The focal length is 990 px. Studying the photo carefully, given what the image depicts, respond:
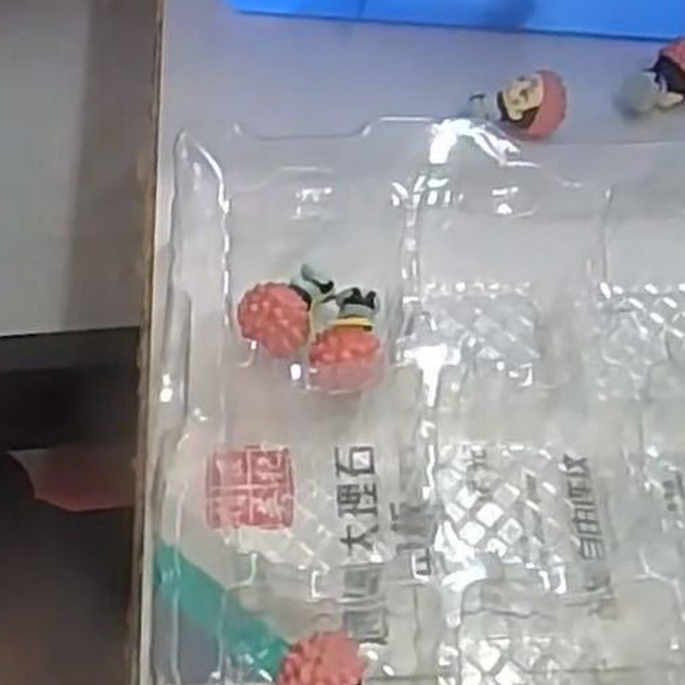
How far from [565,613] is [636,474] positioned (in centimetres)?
4.4

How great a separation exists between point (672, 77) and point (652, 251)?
6.5cm

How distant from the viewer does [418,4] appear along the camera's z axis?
1.094 ft

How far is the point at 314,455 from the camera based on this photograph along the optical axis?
0.861 feet

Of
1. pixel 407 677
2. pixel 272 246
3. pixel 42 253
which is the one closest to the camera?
pixel 407 677

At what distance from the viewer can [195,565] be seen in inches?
9.71

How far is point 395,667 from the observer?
0.239 metres

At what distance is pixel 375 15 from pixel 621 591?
0.203 meters

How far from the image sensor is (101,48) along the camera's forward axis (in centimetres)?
72.6

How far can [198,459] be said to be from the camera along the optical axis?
261 millimetres

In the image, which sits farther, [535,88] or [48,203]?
[48,203]

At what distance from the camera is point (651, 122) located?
32.3cm

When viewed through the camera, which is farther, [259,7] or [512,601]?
[259,7]

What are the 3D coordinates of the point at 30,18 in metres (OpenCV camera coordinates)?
(-0.230, -0.239, 0.728)

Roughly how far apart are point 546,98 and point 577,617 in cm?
15.7

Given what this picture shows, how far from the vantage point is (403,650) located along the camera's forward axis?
0.789ft

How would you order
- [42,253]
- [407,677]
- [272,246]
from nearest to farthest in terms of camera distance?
1. [407,677]
2. [272,246]
3. [42,253]

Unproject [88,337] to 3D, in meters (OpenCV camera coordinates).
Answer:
(-0.127, -0.002, 0.488)

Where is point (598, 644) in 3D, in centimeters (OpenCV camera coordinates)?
(6.2, 7.3, 24.3)

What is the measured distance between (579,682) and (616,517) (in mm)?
45

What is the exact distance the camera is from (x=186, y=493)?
25.7cm

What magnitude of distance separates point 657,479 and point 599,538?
0.94 inches

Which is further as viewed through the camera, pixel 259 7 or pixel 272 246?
pixel 259 7
